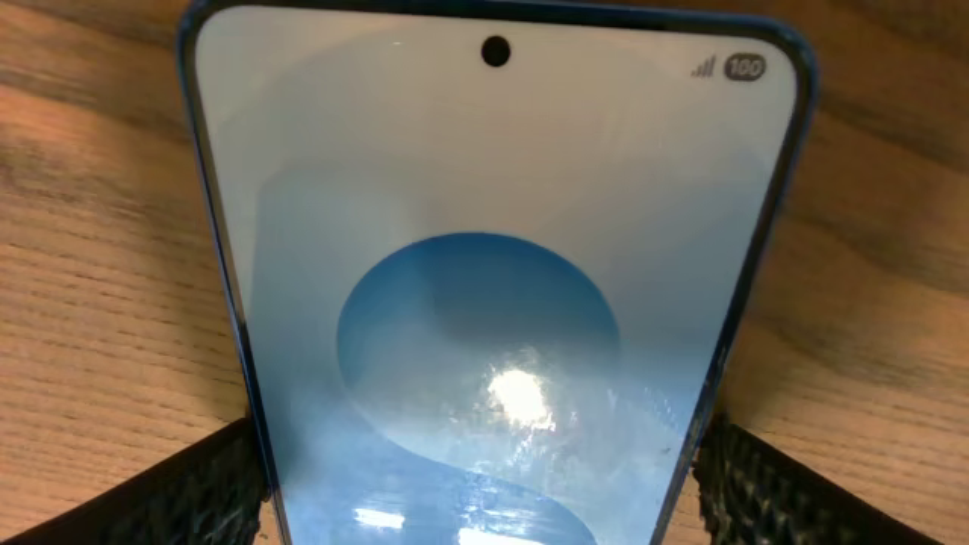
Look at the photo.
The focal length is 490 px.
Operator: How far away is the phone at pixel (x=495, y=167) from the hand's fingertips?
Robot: 5.7 cm
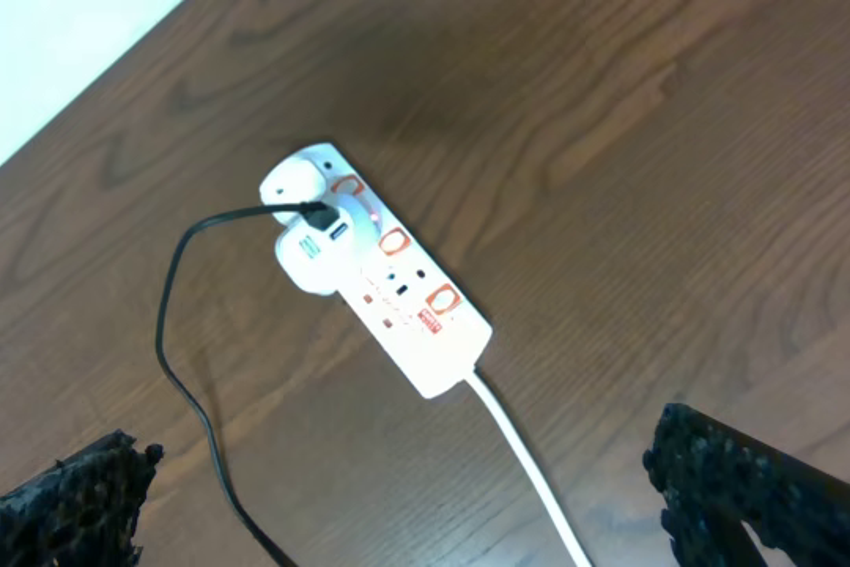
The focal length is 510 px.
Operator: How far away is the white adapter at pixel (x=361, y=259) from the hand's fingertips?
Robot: 26.3 cm
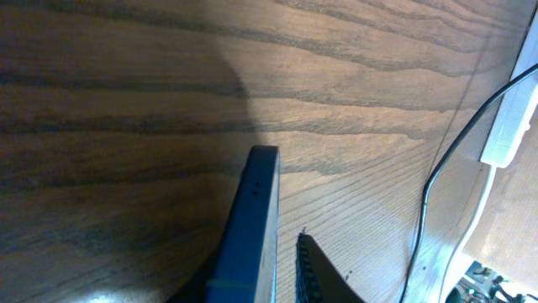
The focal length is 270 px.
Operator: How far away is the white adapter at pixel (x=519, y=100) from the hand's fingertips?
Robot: 35.8 cm
